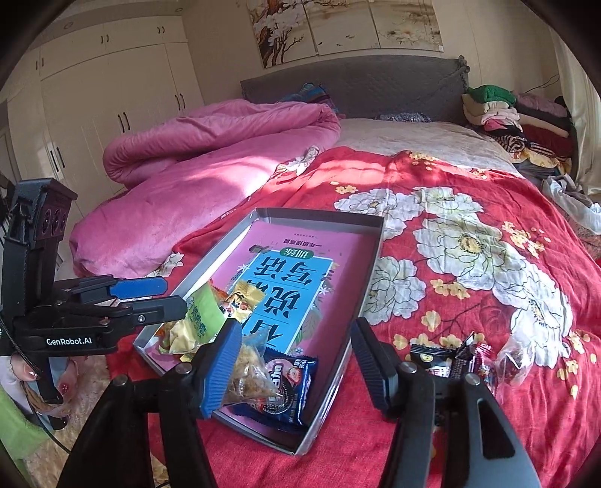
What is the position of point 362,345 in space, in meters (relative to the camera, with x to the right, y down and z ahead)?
(0.030, 0.038, 0.099)

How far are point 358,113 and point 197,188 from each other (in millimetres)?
1776

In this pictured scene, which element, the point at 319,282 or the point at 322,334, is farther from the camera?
the point at 319,282

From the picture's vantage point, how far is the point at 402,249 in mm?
295

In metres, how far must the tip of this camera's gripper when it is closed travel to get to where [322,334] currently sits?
0.104

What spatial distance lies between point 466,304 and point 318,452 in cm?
20.2

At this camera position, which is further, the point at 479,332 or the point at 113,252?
the point at 113,252

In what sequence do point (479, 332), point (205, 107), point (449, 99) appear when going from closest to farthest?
point (479, 332), point (205, 107), point (449, 99)

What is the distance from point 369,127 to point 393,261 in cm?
122.4

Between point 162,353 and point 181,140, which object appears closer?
point 162,353

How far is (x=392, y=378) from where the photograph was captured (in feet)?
0.229

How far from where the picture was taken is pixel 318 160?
61.4 centimetres

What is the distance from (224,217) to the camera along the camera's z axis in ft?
1.447

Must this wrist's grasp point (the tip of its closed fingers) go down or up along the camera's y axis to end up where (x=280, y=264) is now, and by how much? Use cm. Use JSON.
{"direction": "up", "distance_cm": 3.4}

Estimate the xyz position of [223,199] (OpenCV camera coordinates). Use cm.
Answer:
(-16.2, -13.8, 47.1)

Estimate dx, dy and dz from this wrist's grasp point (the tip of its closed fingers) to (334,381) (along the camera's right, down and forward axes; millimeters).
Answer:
(26, 53, 27)

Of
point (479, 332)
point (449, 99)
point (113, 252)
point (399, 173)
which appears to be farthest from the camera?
point (449, 99)

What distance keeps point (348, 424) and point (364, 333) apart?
4.33 inches

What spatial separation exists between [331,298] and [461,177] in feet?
1.532

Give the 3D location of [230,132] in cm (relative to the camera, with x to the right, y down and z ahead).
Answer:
(-23.3, -45.0, 68.2)

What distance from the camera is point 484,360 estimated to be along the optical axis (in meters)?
0.136

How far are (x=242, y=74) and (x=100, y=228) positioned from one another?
2.559 meters

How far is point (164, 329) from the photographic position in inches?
9.47

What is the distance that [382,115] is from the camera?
1.475 m

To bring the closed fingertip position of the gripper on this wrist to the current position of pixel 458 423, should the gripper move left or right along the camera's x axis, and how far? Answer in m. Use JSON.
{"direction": "right", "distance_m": 0.053}

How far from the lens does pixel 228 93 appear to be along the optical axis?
2.067 metres

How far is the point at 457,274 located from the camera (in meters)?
0.231
